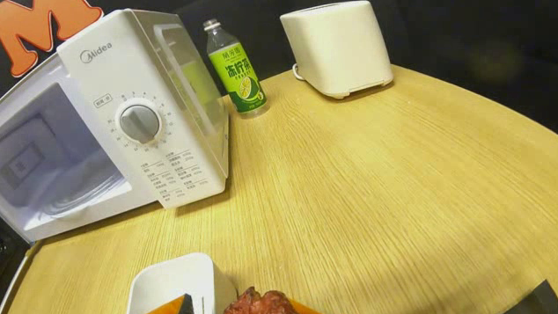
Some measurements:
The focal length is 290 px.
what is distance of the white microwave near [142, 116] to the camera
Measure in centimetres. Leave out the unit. 23.6
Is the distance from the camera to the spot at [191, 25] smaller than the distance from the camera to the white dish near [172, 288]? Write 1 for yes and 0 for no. 0
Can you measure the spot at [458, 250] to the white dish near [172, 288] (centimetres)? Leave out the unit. 21.3
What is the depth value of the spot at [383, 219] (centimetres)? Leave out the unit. 21.5
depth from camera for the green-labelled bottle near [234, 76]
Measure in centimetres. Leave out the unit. 46.2
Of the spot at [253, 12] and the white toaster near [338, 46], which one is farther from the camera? spot at [253, 12]
